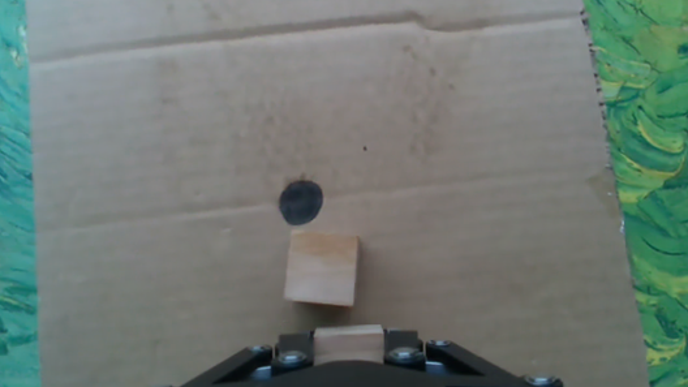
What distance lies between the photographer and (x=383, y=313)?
28.4 centimetres

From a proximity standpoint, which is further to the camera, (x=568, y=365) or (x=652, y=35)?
(x=652, y=35)

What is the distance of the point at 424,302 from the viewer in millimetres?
284

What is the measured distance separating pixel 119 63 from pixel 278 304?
14.7 centimetres

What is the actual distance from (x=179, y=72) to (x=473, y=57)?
150 mm

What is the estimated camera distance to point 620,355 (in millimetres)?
280

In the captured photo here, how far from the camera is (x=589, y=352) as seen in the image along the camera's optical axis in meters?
0.280

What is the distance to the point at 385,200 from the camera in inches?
11.39

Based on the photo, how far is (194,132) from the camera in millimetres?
297

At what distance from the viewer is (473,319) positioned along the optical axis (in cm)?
28.2

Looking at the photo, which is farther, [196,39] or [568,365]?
[196,39]

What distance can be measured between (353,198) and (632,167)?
141 mm

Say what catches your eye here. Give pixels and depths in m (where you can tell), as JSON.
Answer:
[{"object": "brown cardboard sheet", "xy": [460, 145], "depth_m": 0.291}, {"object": "wooden block", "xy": [348, 339]}]

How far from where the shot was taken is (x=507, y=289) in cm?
28.3

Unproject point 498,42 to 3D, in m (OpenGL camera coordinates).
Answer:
(0.079, 0.077, -0.297)

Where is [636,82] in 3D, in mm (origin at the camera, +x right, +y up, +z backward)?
(150, 57, -298)

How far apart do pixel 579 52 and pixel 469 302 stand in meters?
0.138
